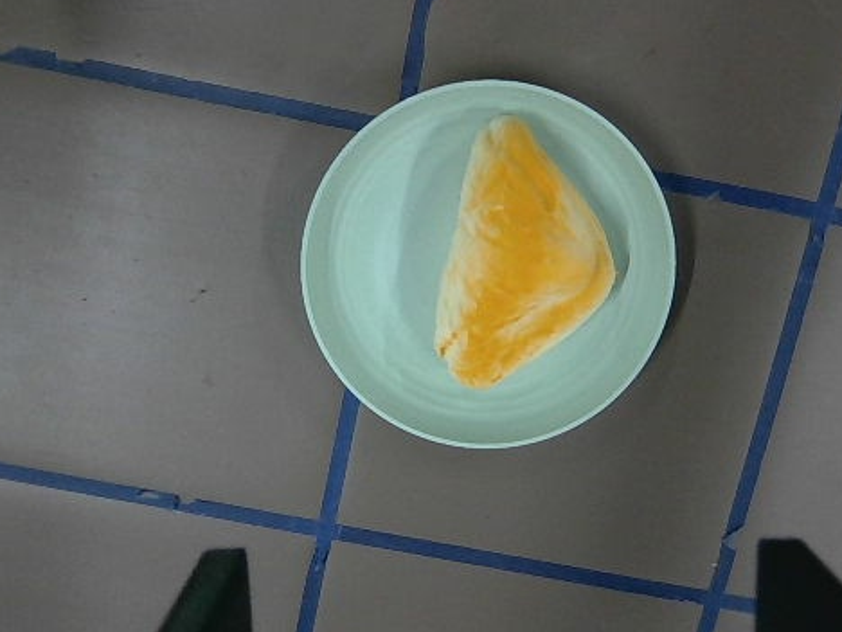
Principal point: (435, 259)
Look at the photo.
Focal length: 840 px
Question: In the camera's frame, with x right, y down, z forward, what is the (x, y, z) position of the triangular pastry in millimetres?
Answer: [47, 5, 418]

